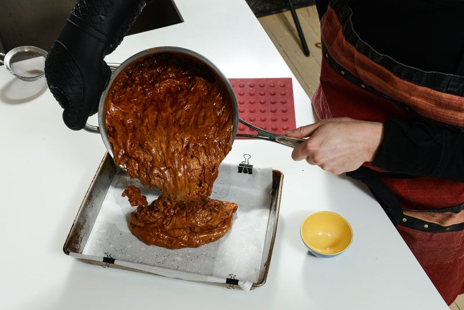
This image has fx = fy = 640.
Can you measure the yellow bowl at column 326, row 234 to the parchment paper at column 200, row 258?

About 20.8 centimetres, straight-line.

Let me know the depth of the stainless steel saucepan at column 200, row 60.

About 94.4 centimetres.

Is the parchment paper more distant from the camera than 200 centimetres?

no

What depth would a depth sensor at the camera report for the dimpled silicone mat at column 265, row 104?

It's 124.5 centimetres away.

